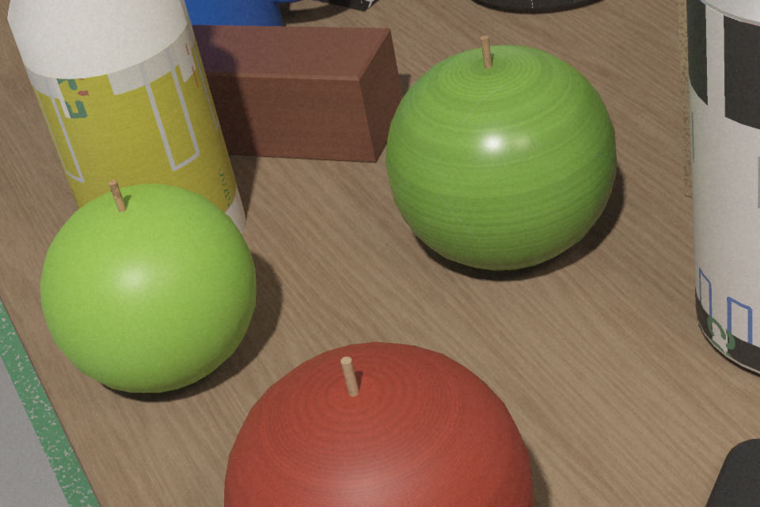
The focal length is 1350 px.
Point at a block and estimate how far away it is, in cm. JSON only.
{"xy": [302, 89], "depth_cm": 49.9}
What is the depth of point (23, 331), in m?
0.47
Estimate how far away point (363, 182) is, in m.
0.50
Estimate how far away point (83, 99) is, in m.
0.43
